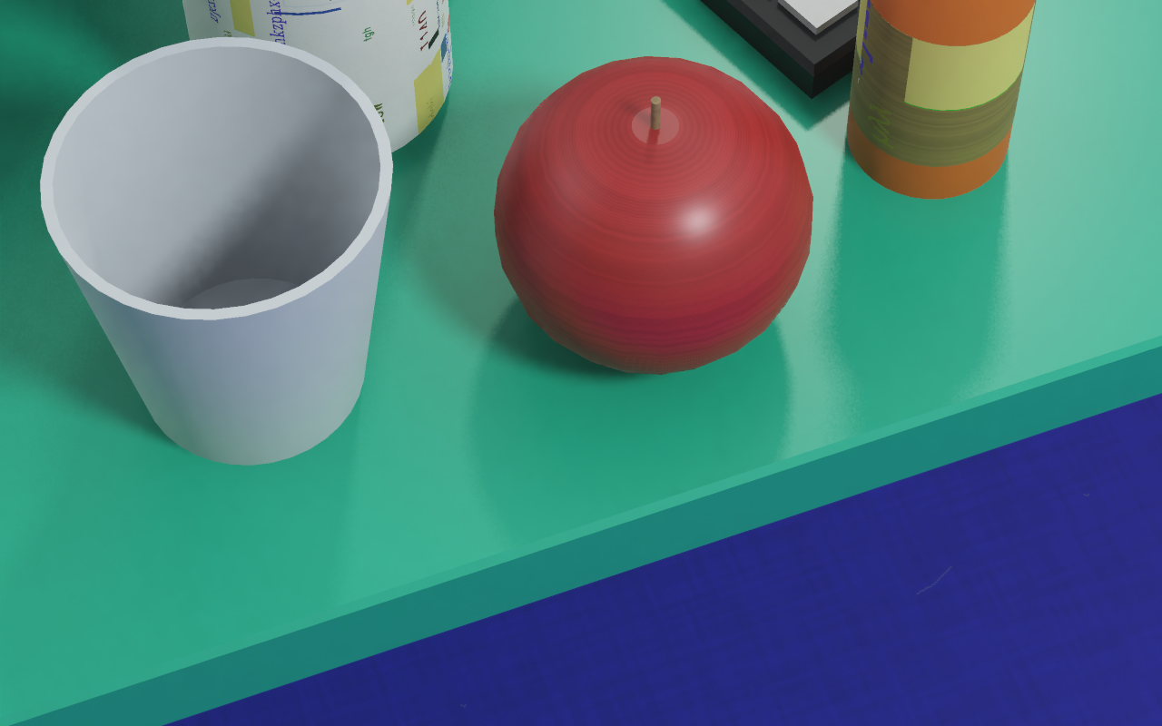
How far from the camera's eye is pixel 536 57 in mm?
841

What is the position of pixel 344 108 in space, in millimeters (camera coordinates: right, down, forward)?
(-59, -63, 729)

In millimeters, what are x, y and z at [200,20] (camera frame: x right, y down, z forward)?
(-101, -91, 779)

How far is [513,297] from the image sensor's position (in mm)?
795

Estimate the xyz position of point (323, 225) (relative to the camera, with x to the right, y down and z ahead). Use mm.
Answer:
(-67, -36, 769)

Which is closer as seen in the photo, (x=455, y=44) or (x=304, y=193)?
(x=304, y=193)

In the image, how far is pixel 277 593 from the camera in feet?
2.449

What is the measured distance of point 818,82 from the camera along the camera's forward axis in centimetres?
82.5

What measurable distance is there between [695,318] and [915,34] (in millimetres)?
96

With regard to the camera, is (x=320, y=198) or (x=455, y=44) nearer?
(x=320, y=198)

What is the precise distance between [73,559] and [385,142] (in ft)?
0.451

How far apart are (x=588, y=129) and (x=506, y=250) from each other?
0.130 feet

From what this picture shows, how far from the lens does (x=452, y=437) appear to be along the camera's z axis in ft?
2.530

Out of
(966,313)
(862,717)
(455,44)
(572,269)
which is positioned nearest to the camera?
(572,269)

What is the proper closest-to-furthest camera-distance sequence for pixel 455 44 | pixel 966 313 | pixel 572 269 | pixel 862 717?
pixel 572 269 < pixel 966 313 < pixel 455 44 < pixel 862 717

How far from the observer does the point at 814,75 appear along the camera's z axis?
0.821m

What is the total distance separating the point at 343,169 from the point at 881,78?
146 mm

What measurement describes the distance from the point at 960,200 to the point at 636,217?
128 millimetres

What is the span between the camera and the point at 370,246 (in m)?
0.704

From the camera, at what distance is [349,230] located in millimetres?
758

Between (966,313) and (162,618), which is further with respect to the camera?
(966,313)

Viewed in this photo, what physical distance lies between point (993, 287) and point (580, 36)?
14.2 centimetres

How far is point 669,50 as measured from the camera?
842mm
